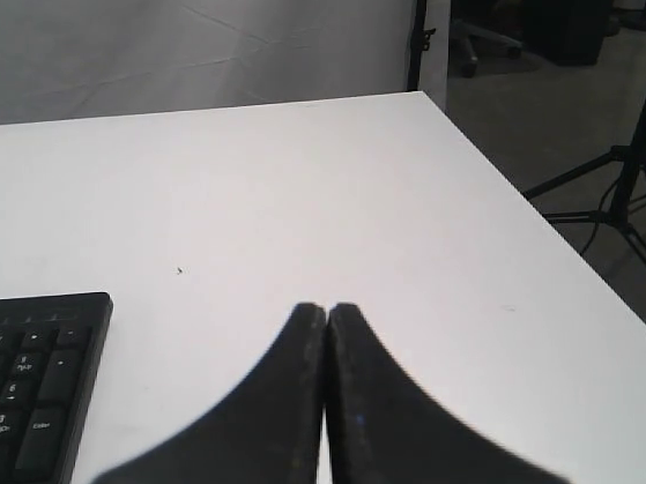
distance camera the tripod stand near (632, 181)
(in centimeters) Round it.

119

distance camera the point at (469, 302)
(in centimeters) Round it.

37

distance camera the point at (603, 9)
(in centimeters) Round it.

259

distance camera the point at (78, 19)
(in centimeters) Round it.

90

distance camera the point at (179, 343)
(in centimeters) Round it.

34

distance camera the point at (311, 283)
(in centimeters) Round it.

39

